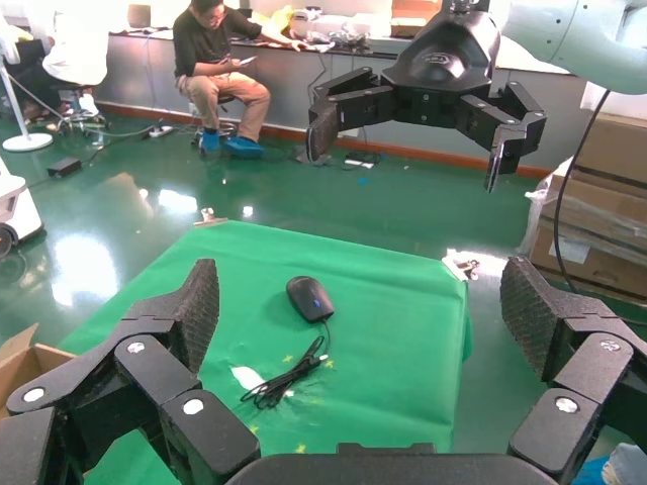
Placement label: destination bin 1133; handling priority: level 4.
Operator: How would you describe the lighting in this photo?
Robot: The scene is brightly lit, with strong reflections of light on the glossy floor.
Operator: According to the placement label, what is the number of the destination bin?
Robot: Bin 1133
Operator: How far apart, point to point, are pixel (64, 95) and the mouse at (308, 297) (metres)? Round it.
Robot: 4.1 m
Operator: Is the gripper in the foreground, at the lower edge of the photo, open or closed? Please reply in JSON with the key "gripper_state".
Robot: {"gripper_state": "open"}
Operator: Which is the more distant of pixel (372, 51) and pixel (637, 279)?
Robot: Pixel (372, 51)
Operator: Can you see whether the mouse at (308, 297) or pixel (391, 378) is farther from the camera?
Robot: The mouse at (308, 297)
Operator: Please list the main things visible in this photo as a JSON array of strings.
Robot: ["robotic grippers", "computer mouse with cable", "green cloth", "seated person", "cardboard boxes", "green floor", "desk along the wall"]
